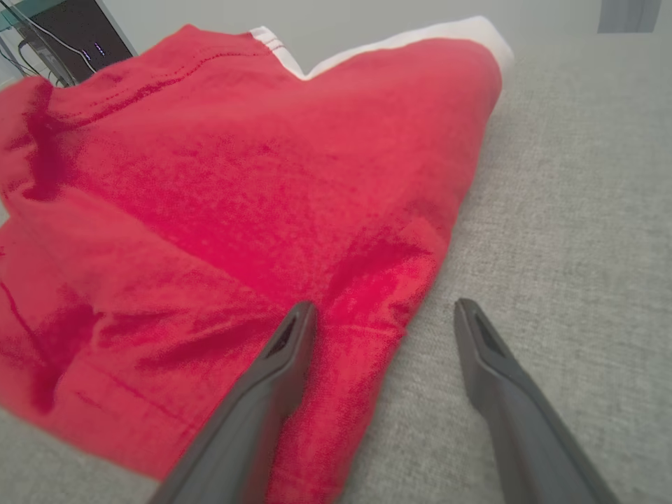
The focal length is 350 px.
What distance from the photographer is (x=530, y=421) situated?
0.06m

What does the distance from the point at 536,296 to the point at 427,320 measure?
33mm

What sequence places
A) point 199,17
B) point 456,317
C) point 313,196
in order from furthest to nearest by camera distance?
point 199,17 > point 313,196 > point 456,317

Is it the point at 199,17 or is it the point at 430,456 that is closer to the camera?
the point at 430,456

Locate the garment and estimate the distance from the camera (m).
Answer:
[212, 197], 0.127 m

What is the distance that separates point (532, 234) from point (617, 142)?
2.41 inches

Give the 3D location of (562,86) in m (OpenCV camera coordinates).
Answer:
(0.114, -0.085, 0.168)

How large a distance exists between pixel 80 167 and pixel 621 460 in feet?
0.62

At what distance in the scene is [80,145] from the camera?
144mm

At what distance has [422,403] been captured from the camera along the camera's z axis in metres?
0.09

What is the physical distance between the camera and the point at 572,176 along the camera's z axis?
0.396 feet

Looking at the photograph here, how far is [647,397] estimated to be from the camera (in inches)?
2.66

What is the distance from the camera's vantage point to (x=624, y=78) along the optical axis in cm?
15.7

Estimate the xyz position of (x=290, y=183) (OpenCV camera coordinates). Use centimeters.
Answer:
(-1.5, -2.3, 12.2)

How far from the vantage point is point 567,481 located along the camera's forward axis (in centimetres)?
4.9

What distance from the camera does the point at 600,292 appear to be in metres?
0.09

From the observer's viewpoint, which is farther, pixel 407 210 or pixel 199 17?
pixel 199 17

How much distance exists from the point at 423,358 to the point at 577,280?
0.05 meters
